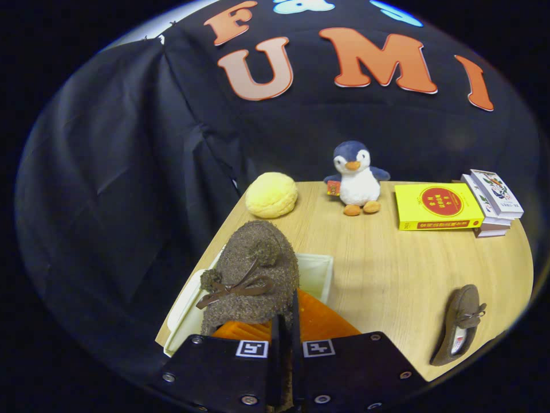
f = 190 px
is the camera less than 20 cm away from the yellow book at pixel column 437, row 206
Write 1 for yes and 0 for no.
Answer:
0
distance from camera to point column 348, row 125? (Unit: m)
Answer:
0.589 m, roughly.
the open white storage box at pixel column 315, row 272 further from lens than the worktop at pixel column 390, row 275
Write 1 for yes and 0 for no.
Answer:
0
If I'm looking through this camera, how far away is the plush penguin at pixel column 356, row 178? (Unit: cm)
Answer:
Approximately 47.4 cm.
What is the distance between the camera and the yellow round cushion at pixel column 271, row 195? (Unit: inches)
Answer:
It's about 21.3 in away.
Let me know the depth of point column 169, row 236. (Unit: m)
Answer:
The camera is 0.790 m from point column 169, row 236.
